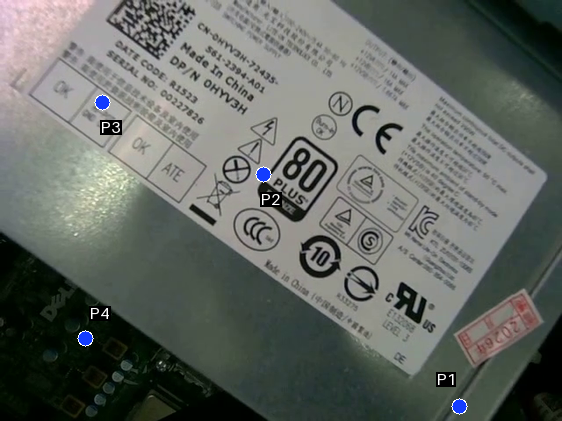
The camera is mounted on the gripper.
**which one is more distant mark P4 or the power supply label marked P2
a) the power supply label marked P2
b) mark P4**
b

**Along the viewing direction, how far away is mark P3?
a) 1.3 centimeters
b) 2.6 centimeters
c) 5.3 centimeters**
c

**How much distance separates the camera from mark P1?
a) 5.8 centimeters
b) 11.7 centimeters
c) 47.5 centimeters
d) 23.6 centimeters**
a

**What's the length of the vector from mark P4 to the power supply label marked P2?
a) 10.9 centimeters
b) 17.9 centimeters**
b

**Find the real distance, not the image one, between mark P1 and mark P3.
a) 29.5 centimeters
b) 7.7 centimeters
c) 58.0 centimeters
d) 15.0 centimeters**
b

